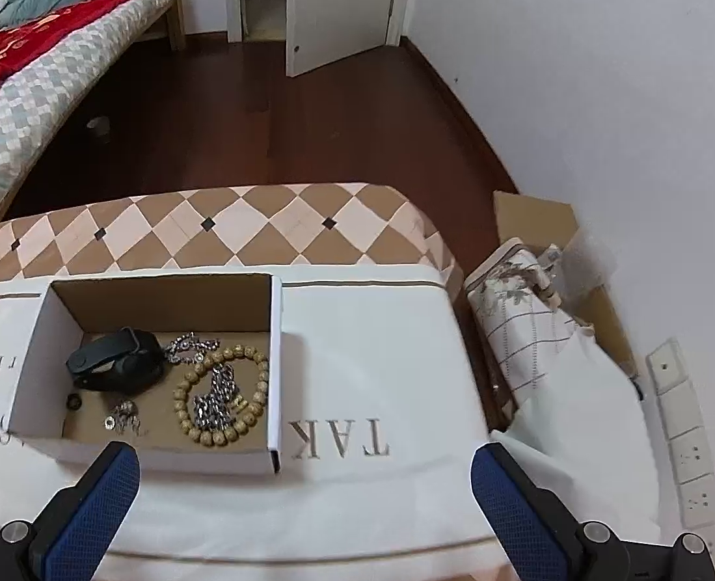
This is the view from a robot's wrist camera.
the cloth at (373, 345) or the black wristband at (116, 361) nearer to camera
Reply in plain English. That's the black wristband.
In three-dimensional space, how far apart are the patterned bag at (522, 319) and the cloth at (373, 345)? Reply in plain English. Estimated: 46 centimetres.
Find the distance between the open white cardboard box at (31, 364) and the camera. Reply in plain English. That's 21 centimetres.
